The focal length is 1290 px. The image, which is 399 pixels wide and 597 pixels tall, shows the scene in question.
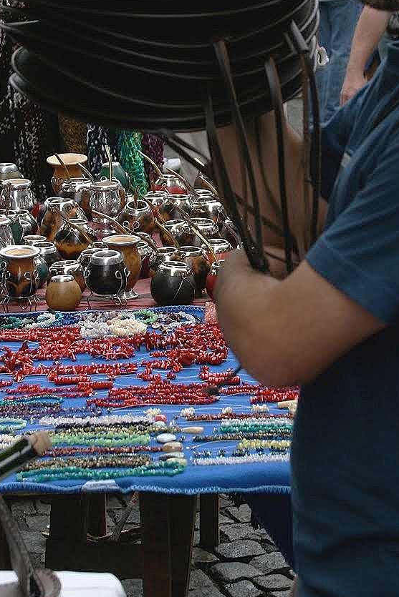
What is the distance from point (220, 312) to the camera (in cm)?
147

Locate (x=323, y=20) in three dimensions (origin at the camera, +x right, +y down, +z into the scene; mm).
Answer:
(639, -1437, 6550)

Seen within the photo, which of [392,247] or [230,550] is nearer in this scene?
[392,247]

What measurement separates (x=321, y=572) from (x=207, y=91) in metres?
0.58

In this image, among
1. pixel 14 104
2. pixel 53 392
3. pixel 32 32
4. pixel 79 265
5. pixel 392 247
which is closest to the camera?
pixel 392 247

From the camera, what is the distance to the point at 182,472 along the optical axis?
8.09 ft

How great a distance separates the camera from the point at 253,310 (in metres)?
1.40

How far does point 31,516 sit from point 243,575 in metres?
0.69

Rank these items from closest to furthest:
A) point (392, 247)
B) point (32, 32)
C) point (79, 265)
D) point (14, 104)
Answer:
point (392, 247), point (32, 32), point (79, 265), point (14, 104)

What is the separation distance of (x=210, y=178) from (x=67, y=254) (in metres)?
2.03

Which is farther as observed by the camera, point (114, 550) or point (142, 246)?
point (142, 246)

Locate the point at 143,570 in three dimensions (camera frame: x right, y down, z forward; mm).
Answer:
(-110, 542, 2633)

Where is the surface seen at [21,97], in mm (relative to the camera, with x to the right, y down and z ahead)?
(-636, -717, 4579)

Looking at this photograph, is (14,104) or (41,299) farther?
(14,104)

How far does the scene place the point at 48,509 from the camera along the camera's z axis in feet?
12.8

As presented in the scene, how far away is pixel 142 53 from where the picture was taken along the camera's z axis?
4.91 feet

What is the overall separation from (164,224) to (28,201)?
48 cm

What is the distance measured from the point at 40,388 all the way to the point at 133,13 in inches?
58.2

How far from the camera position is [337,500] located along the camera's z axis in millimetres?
1446

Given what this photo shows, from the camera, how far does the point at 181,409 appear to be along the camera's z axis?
2.72 m

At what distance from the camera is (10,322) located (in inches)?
127

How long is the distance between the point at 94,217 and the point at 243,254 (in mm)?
2397

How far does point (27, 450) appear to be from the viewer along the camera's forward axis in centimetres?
161
